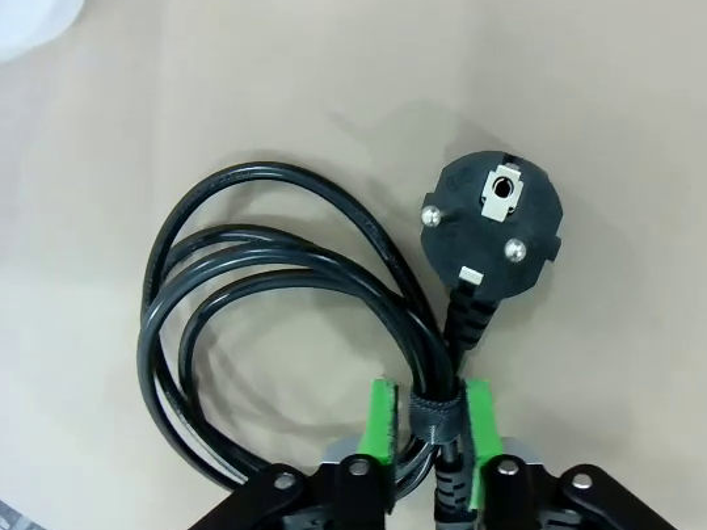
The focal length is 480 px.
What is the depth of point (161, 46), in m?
0.135
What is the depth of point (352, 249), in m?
0.150
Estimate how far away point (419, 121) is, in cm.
13.3
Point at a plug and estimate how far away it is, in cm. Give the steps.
Position in the image: (492, 213)
Edges: (432, 193), (528, 287)
Size in the image = sqrt((528 - 432)^2 + (287 - 193)^2) = 134 px
True size: about 3.3 cm
Depth = focal length * true size / size in the image = 480 * 3.3 / 134 = 11.8 cm
